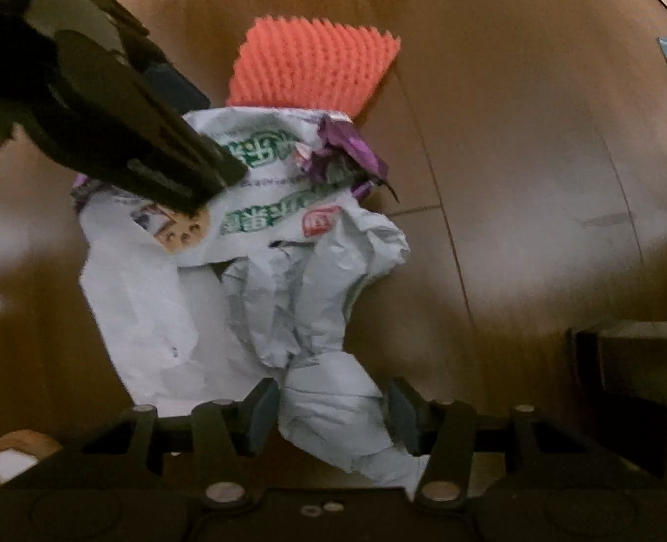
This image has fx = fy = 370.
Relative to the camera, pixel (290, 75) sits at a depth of 19.7 cm.
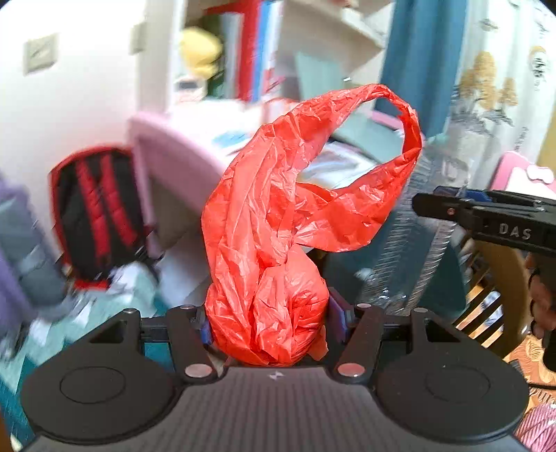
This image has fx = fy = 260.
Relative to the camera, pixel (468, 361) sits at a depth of 5.0 cm.
